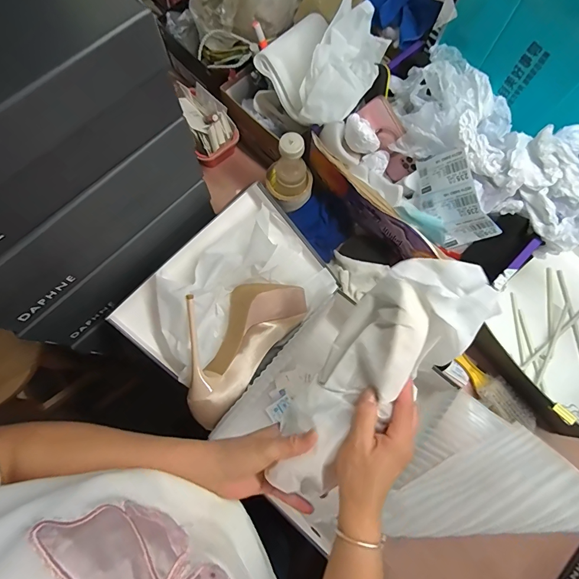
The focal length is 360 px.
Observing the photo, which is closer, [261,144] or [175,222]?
[175,222]

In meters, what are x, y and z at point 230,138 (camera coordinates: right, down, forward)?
(-0.114, -0.296, 0.698)

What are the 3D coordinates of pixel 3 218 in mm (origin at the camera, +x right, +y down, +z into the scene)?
(-247, -62, 314)

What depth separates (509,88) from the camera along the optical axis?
586 millimetres

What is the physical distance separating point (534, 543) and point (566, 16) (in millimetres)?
775

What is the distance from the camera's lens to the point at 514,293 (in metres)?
0.697

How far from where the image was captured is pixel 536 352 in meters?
0.654

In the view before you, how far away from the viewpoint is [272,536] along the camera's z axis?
0.665m

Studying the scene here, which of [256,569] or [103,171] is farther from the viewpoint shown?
[256,569]

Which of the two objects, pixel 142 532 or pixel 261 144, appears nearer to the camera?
pixel 142 532

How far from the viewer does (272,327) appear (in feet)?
1.877

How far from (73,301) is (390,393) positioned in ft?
1.319

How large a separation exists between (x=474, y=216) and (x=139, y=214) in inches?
18.43

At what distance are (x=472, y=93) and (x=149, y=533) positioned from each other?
652 millimetres

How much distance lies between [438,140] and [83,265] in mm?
530

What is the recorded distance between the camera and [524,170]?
54.8cm

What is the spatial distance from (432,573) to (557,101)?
2.480 feet

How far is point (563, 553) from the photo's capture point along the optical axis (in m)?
0.582

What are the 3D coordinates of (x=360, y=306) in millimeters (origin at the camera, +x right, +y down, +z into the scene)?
(76, 17, 386)

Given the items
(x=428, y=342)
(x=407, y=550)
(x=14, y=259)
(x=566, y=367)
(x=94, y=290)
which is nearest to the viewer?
(x=14, y=259)

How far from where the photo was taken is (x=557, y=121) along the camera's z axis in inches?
22.03

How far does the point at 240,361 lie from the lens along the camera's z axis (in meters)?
0.556

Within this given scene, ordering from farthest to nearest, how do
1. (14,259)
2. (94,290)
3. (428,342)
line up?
(94,290)
(428,342)
(14,259)
